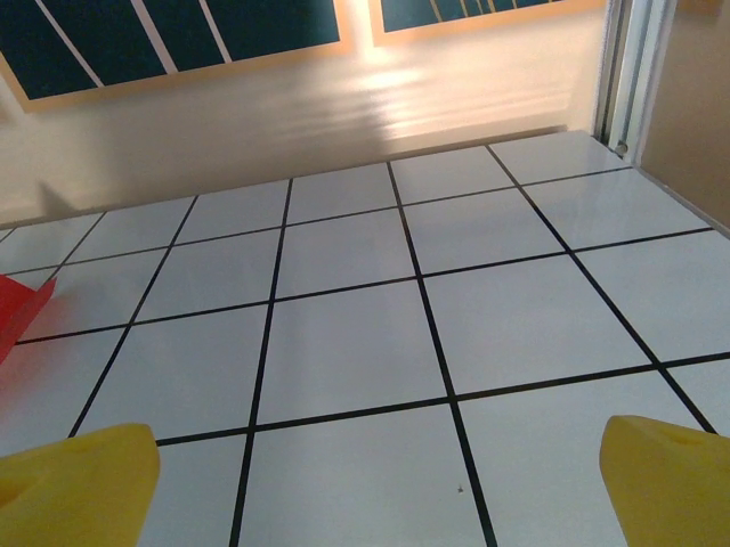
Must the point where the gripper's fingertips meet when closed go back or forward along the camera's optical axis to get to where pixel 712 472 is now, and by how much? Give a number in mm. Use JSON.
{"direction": "back", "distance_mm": 27}

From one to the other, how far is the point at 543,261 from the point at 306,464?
19.3cm

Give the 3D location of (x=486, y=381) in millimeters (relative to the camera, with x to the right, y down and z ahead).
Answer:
(61, 51, 224)

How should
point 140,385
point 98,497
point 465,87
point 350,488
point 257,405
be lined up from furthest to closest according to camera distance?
point 465,87 → point 140,385 → point 257,405 → point 350,488 → point 98,497

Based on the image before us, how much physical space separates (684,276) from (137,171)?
492mm

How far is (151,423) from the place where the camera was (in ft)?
0.77

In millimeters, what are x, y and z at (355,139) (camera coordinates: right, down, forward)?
(-10, -146, 472)

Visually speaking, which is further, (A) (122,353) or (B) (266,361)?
(A) (122,353)

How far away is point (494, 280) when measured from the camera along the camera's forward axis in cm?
28.5

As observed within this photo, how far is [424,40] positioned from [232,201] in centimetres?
24.1

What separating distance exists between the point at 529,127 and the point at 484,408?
1.210 ft

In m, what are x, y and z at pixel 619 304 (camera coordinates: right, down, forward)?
(0.143, 0.015, 0.251)

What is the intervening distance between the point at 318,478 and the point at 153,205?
36.8 centimetres

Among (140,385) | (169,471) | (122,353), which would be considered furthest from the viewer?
(122,353)

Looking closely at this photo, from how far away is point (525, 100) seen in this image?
1.521ft

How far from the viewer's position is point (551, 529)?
166 millimetres

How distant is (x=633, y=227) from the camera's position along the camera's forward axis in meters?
0.31

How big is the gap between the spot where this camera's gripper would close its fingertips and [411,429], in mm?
123

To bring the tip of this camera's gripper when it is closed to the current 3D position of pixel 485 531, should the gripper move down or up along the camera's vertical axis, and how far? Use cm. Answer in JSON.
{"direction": "down", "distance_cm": 6.1}

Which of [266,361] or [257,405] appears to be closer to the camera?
[257,405]

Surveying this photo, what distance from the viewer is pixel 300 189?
0.44m

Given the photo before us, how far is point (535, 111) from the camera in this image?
18.52 inches

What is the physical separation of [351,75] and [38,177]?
346mm

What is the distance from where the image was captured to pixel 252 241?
37.2 centimetres

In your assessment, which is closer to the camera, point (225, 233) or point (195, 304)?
point (195, 304)

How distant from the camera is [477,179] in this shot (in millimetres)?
398

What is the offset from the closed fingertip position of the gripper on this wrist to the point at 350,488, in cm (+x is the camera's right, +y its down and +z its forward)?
(-0.8, 5.5, 9.7)
